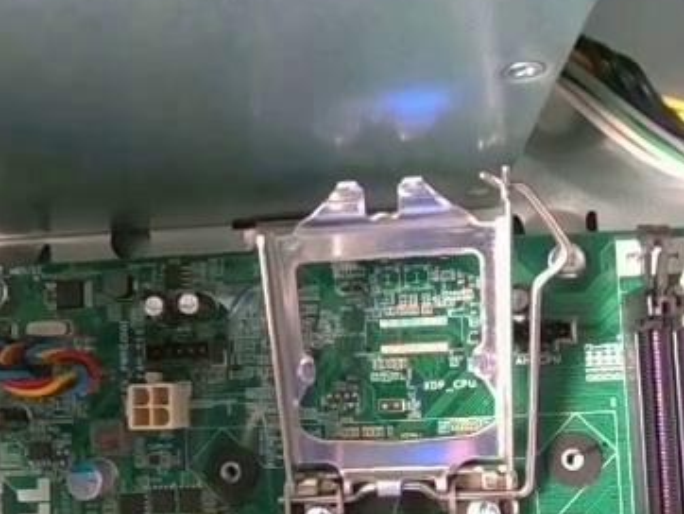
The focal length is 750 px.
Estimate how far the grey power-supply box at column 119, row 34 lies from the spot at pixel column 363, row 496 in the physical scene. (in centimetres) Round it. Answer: Somewhere around 11 cm.
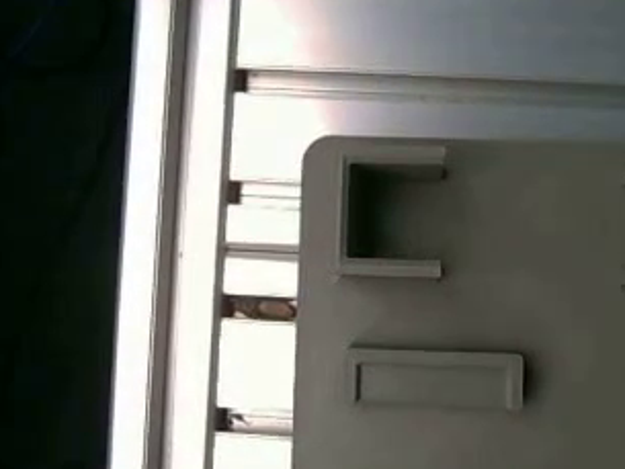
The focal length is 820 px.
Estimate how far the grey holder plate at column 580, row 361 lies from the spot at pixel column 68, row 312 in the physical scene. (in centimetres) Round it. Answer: Somewhere around 100 cm.
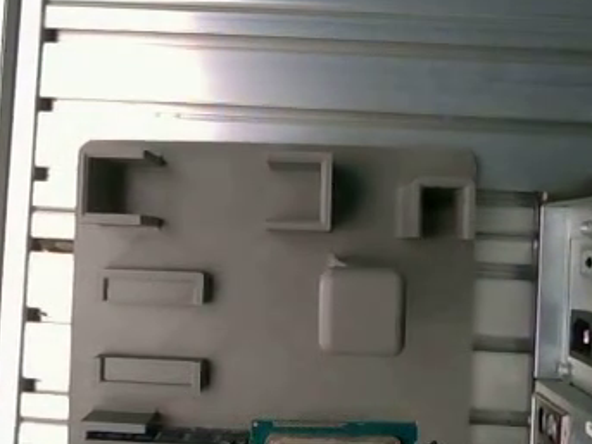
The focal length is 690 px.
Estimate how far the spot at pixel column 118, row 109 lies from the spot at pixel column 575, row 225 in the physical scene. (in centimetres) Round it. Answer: Somewhere around 25 cm.
